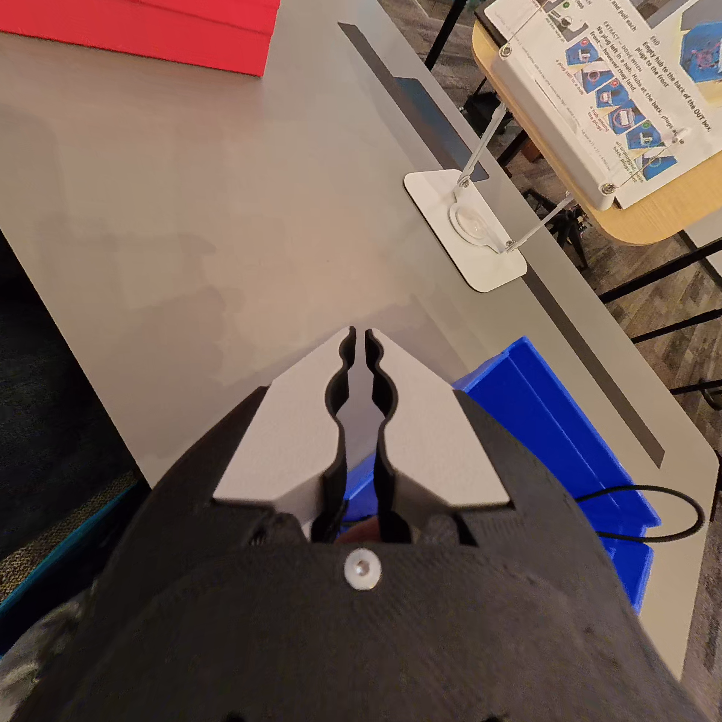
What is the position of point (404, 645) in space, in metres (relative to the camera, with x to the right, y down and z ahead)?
(0.006, 0.039, 0.042)

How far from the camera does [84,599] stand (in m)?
0.45

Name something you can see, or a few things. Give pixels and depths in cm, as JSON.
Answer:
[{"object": "red bin", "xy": [156, 35], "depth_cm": 33.8}, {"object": "instruction sheet", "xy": [609, 97], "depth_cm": 32.5}, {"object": "blue bin", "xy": [547, 429], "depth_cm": 31.6}, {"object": "grey table", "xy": [195, 215], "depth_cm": 31.1}]

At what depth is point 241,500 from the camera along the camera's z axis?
0.06m

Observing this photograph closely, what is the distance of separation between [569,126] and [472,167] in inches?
6.63

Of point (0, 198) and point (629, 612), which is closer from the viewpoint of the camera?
point (629, 612)

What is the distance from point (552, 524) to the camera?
2.37 inches

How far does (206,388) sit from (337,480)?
0.23m

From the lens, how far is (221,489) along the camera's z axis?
0.215 ft

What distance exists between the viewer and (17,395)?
9.93 inches

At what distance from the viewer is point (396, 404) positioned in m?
0.09

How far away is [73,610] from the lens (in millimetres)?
443

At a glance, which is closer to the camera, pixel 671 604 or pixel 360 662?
pixel 360 662

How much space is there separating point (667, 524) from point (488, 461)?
1.963ft

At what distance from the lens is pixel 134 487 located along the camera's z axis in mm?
529

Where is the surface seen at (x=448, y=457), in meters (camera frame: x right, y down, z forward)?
(0.021, 0.023, 0.073)

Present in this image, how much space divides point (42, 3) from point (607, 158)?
1.865ft

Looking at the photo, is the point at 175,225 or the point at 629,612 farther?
the point at 175,225
